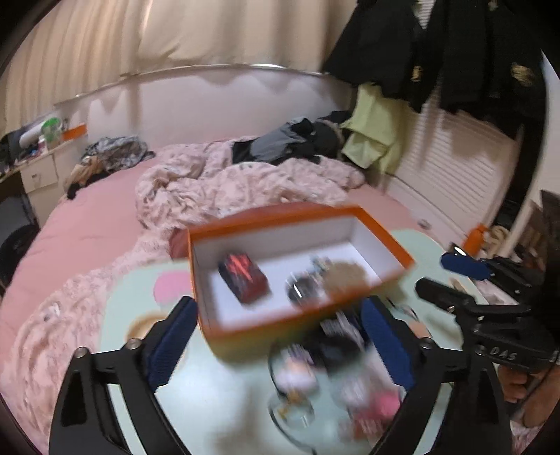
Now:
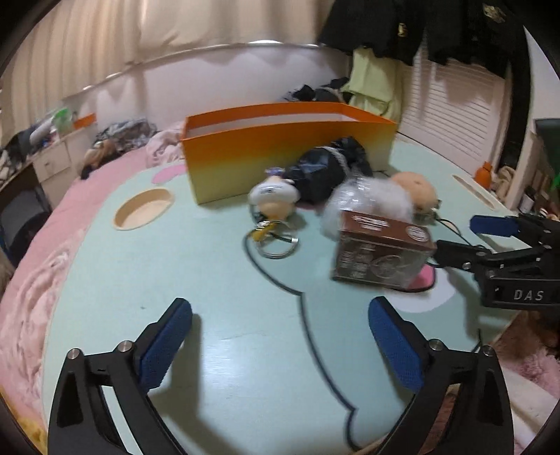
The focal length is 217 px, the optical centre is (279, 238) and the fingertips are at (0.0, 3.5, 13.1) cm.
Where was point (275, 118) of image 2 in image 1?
[288, 232]
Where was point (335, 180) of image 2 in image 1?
[348, 354]
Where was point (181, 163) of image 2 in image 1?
[183, 271]
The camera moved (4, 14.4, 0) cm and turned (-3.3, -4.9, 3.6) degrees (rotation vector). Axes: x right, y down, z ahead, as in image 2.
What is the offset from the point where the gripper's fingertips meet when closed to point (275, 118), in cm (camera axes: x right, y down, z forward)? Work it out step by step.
In image 1: (288, 232)
Lens distortion: too large to triangulate
Depth by eye ~ 27.7 cm
Right of the camera ~ -0.6 cm
Down from the camera ~ -17.1 cm
From the fingertips = (right, down, depth) - fingertips = (-0.6, -17.1, 27.7) - (0.0, 3.5, 13.1) = (-0.6, -20.6, 14.6) cm
Would the fingertips close on that exact spot? no
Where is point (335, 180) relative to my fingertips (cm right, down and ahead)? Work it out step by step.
In image 1: (348, 354)
Lens distortion: too large to triangulate
Depth by eye ~ 16.4 cm
Right of the camera ~ 4.4 cm
Down from the camera ~ -4.6 cm
From the fingertips = (right, down, depth) - fingertips = (4.4, -4.6, 16.4) - (0.0, 3.5, 13.1) = (4.4, -8.1, 3.3) cm
Would the fingertips close on that exact spot? no
